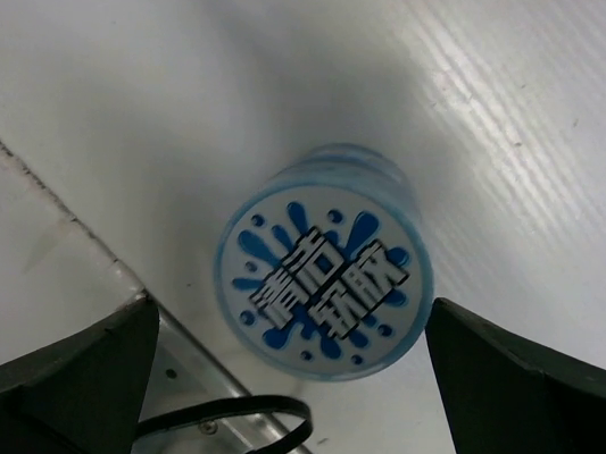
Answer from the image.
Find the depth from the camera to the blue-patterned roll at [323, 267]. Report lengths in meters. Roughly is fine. 0.12
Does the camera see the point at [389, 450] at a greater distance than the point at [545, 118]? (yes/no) yes
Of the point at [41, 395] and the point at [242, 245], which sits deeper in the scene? point at [242, 245]
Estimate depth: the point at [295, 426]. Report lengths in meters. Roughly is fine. 0.23
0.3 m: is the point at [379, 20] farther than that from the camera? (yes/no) no
